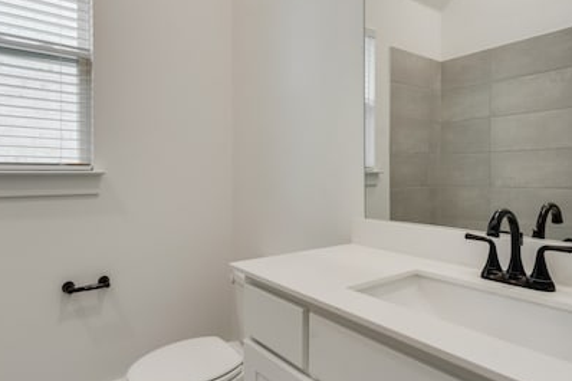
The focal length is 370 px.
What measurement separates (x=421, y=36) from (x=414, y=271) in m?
0.76

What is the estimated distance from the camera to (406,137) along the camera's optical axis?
4.40 ft

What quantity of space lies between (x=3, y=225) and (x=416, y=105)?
5.44 ft

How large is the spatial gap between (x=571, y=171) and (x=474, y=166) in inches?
9.3

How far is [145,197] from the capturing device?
5.96 feet

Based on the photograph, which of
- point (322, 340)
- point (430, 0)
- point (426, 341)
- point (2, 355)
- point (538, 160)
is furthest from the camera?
point (2, 355)

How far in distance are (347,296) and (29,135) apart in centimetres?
144

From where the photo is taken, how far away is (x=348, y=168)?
147 cm

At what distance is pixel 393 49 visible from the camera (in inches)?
52.4

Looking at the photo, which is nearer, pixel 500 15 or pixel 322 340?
pixel 322 340

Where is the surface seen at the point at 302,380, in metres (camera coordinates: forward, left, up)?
(0.92, -0.03, -0.45)

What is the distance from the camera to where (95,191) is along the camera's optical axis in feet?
5.43

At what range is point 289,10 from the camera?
5.50 ft

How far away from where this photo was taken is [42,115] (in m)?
1.51

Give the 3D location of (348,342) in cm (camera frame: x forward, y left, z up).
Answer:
(80, -12, -31)

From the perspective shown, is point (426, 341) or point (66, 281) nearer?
point (426, 341)

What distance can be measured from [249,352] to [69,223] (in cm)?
104

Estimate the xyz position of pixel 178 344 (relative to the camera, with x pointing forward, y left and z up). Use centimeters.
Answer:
(158, 46, -65)

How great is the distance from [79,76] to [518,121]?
1.68m

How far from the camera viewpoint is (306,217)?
1656 millimetres

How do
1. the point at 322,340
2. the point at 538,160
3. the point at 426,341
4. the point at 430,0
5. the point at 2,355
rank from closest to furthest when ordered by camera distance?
the point at 426,341 < the point at 322,340 < the point at 538,160 < the point at 430,0 < the point at 2,355

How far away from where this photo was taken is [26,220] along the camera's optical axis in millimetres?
1497

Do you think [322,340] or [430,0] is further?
[430,0]
